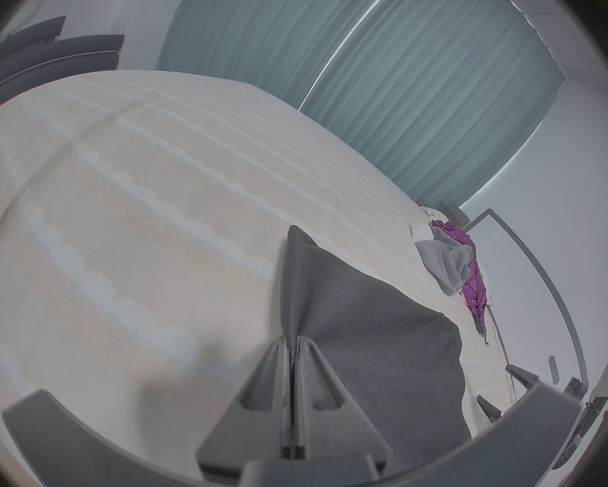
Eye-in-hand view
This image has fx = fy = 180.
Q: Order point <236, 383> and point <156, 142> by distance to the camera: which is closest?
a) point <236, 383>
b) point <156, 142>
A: a
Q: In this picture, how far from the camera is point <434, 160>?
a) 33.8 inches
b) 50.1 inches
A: b
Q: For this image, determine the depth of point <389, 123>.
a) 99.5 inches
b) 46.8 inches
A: b
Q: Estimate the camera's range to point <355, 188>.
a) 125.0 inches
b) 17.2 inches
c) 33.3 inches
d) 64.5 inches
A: b
